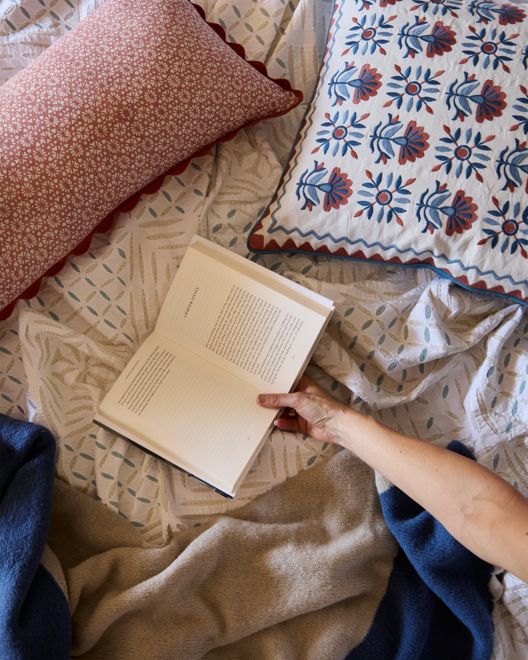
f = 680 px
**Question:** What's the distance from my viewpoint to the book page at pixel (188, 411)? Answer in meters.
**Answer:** 0.889 m

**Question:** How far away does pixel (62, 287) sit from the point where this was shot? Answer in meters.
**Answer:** 0.882 m

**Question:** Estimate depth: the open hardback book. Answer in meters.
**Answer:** 0.908 m

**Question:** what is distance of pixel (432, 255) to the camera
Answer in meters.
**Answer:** 0.872 m

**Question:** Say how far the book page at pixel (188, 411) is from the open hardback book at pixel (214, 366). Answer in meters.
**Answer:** 0.069 m

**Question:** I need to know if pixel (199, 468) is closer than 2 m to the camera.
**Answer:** yes

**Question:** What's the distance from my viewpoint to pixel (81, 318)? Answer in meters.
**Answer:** 0.904 m

